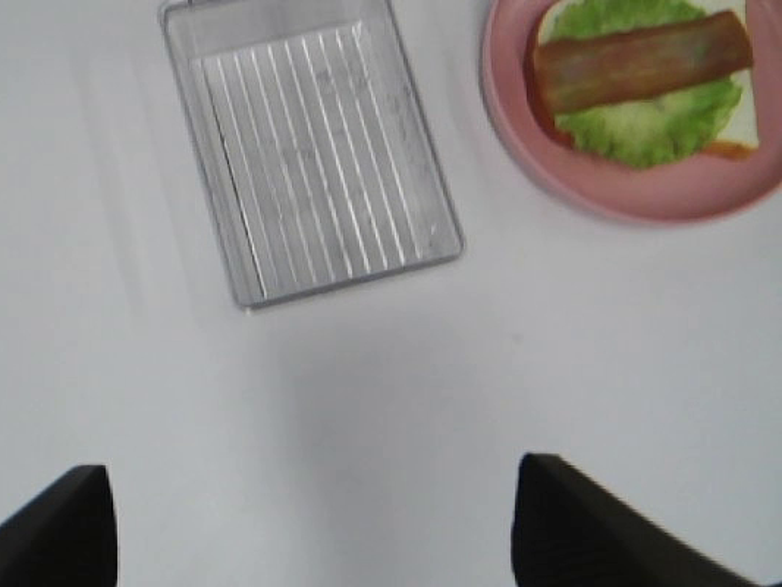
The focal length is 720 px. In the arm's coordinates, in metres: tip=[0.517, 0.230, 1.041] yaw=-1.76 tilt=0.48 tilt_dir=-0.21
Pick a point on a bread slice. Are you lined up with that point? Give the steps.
Bread slice: pixel (738, 140)
Going straight down, the gripper lands at: (290, 434)
Gap right in the picture ≈ 0.263 m
Gap up in the picture ≈ 0.179 m
Picture right, in the arm's axes = (cos(yaw), sin(yaw)) = (cos(-1.76), sin(-1.76)) = (-0.188, -0.982)
Picture up, in the arm's axes = (-sin(yaw), cos(yaw)) = (0.982, -0.188)
Move = gap right × picture right + gap up × picture up = 0.263 × (-0.188, -0.982) + 0.179 × (0.982, -0.188) = (0.126, -0.292) m
Goal = tip + move = (0.517, 0.230) + (0.126, -0.292) = (0.643, -0.062) m
Distance to move = √(0.126² + (-0.292)²) = 0.318 m
Lined up (within 0.02 m)? 0.318 ≥ 0.02, so no
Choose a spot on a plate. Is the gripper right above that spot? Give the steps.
Plate: pixel (704, 187)
Going straight down, the gripper lands at: (290, 434)
Gap right in the picture ≈ 0.250 m
Gap up in the picture ≈ 0.154 m
Picture right, in the arm's axes = (cos(yaw), sin(yaw)) = (cos(-1.76), sin(-1.76)) = (-0.188, -0.982)
Picture up, in the arm's axes = (-sin(yaw), cos(yaw)) = (0.982, -0.188)
Move = gap right × picture right + gap up × picture up = 0.250 × (-0.188, -0.982) + 0.154 × (0.982, -0.188) = (0.104, -0.274) m
Goal = tip + move = (0.517, 0.230) + (0.104, -0.274) = (0.621, -0.044) m
Distance to move = √(0.104² + (-0.274)²) = 0.293 m
Lined up (within 0.02 m)? 0.293 ≥ 0.02, so no
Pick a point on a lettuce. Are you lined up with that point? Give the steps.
Lettuce: pixel (637, 132)
Going straight down, the gripper lands at: (290, 434)
Gap right in the picture ≈ 0.202 m
Gap up in the picture ≈ 0.181 m
Picture right, in the arm's axes = (cos(yaw), sin(yaw)) = (cos(-1.76), sin(-1.76)) = (-0.188, -0.982)
Picture up, in the arm's axes = (-sin(yaw), cos(yaw)) = (0.982, -0.188)
Move = gap right × picture right + gap up × picture up = 0.202 × (-0.188, -0.982) + 0.181 × (0.982, -0.188) = (0.140, -0.232) m
Goal = tip + move = (0.517, 0.230) + (0.140, -0.232) = (0.657, -0.002) m
Distance to move = √(0.140² + (-0.232)²) = 0.271 m
Lined up (within 0.02 m)? 0.271 ≥ 0.02, so no
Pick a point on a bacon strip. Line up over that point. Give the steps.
Bacon strip: pixel (640, 65)
Going straight down, the gripper lands at: (290, 434)
Gap right in the picture ≈ 0.203 m
Gap up in the picture ≈ 0.221 m
Picture right, in the arm's axes = (cos(yaw), sin(yaw)) = (cos(-1.76), sin(-1.76)) = (-0.188, -0.982)
Picture up, in the arm's axes = (-sin(yaw), cos(yaw)) = (0.982, -0.188)
Move = gap right × picture right + gap up × picture up = 0.203 × (-0.188, -0.982) + 0.221 × (0.982, -0.188) = (0.179, -0.241) m
Goal = tip + move = (0.517, 0.230) + (0.179, -0.241) = (0.696, -0.011) m
Distance to move = √(0.179² + (-0.241)²) = 0.300 m
Lined up already (within 0.02 m)? 0.300 ≥ 0.02, so no
